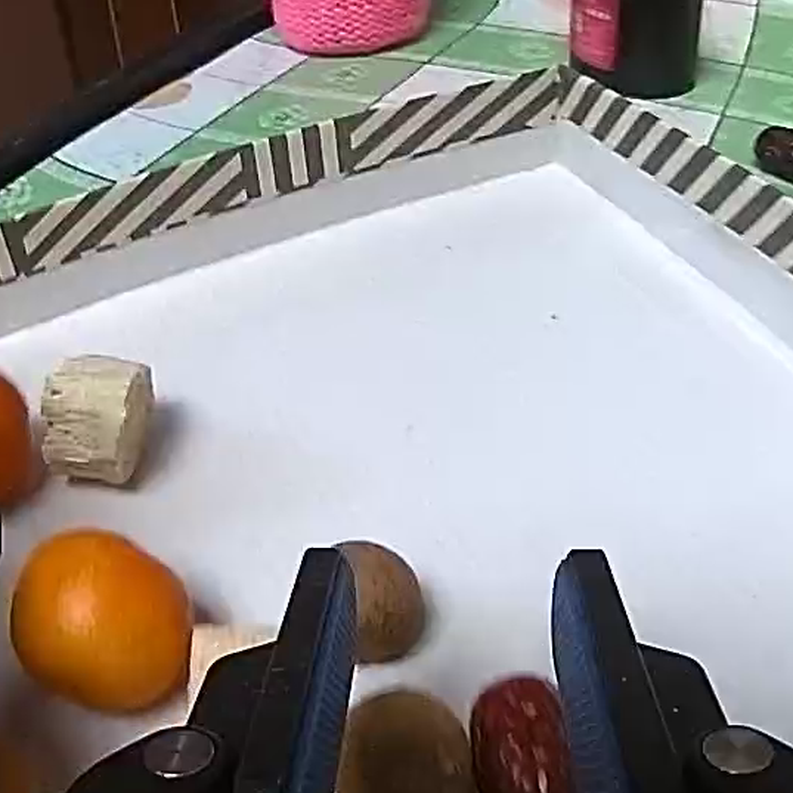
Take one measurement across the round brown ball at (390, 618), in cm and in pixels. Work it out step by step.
Actual size ≈ 2.2 cm
Edges: (377, 543), (398, 660)
Apparent size = √((398 − 377)² + (660 − 543)²) = 119 px
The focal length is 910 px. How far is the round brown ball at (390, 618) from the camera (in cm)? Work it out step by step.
Depth = focal length × actual size ÷ apparent size = 910 × 2.2 ÷ 119 = 16.8 cm
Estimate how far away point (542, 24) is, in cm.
43.9
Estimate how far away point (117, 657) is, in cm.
14.3
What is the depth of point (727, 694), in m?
0.16
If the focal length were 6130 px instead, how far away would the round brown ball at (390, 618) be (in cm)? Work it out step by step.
Depth = focal length × actual size ÷ apparent size = 6130 × 2.2 ÷ 119 = 113.3 cm
